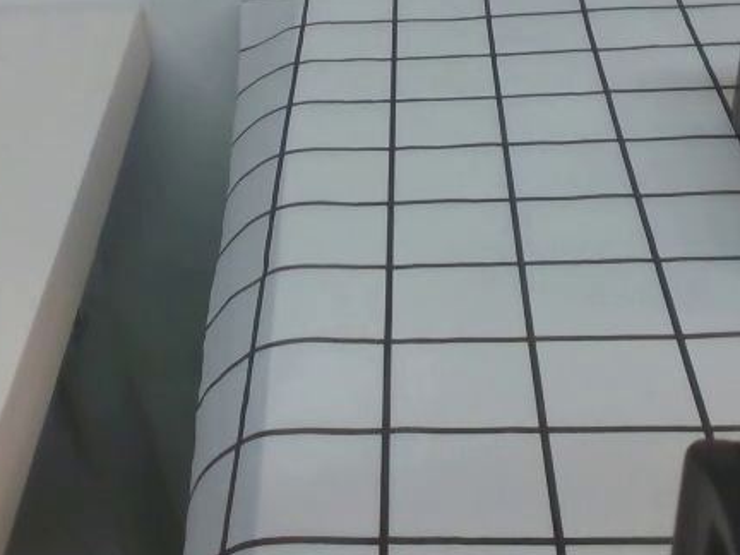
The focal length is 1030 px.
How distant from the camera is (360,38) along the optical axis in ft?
1.722

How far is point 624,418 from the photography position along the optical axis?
319 mm

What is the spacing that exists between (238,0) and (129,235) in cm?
18.6

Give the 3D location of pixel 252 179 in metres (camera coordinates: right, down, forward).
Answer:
(-0.051, -0.043, 0.447)

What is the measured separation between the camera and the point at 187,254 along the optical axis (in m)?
0.691

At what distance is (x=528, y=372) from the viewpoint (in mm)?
337

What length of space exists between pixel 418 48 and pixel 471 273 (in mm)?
175

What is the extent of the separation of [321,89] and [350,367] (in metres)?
0.187

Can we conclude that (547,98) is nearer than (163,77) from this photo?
Yes

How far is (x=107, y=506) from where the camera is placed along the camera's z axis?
0.740 meters

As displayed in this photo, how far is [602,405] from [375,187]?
0.143m

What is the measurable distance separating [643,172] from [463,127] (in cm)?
8.1

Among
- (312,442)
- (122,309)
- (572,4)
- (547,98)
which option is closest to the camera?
(312,442)

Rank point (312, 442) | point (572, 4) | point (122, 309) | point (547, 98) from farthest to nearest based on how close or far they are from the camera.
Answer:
point (122, 309), point (572, 4), point (547, 98), point (312, 442)

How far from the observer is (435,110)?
466 millimetres

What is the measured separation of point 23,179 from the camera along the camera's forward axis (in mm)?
457

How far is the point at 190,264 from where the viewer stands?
0.696m

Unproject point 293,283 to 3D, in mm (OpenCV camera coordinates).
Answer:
(-28, 2, 380)

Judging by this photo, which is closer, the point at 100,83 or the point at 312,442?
the point at 312,442

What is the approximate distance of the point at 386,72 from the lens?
19.49 inches

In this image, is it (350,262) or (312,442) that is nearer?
(312,442)

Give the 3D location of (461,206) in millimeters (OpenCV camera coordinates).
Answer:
(36, -28, 409)

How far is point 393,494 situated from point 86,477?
0.469 m
